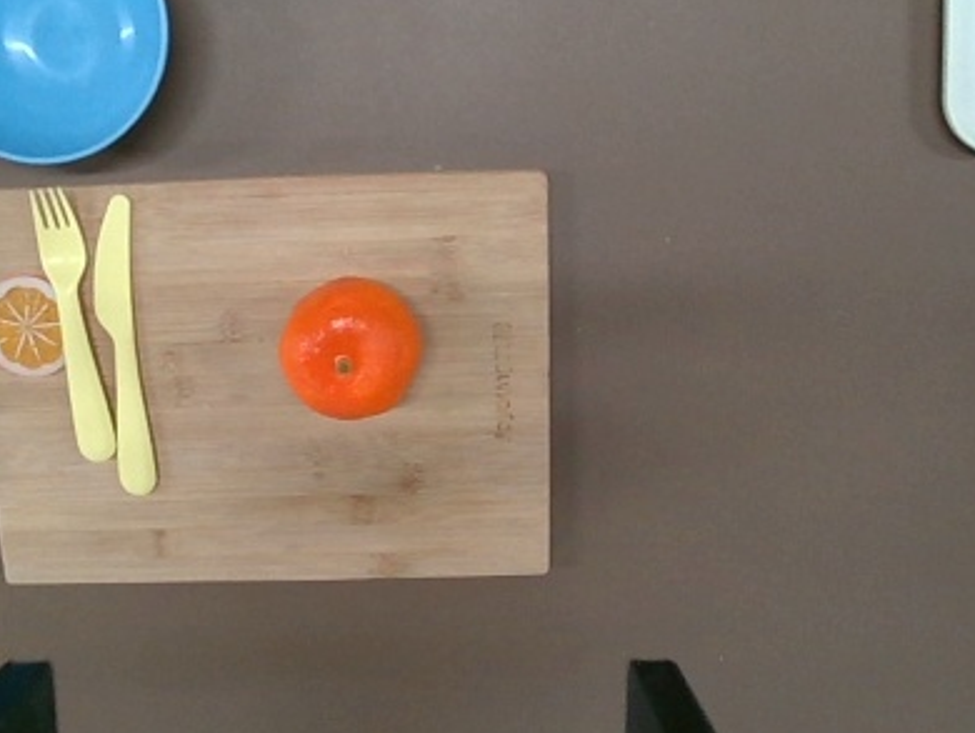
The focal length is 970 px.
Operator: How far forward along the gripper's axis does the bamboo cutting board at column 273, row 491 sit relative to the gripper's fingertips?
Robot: 15.7 inches
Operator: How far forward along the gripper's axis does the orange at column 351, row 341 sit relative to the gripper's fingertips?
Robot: 12.9 inches
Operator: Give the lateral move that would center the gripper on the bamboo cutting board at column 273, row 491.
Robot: Left 2.7 inches
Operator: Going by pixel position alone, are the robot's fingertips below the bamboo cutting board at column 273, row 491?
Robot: Yes
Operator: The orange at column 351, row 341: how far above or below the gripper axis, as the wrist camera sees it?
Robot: Up 0.8 inches
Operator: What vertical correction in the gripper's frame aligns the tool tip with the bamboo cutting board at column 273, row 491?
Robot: Down 3.0 inches
